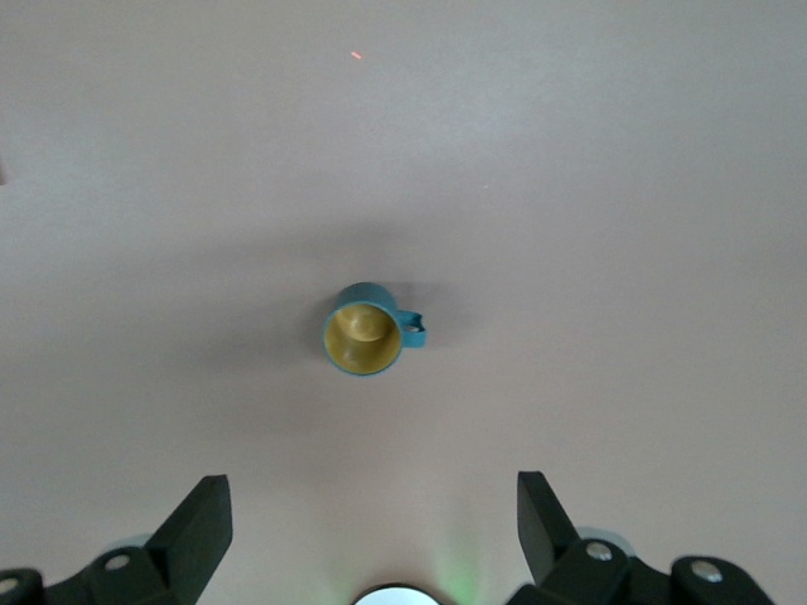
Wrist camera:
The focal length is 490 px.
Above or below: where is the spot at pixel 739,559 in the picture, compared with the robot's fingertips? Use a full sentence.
In the picture, the spot at pixel 739,559 is below the robot's fingertips.
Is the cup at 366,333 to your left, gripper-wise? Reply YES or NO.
YES
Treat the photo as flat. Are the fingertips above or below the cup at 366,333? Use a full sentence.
The fingertips appear below the cup at 366,333 in the photo.
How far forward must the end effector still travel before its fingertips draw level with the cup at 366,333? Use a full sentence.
Only counting the approach direction, the cup at 366,333 is forward of the fingertip plane by 41.5 centimeters.
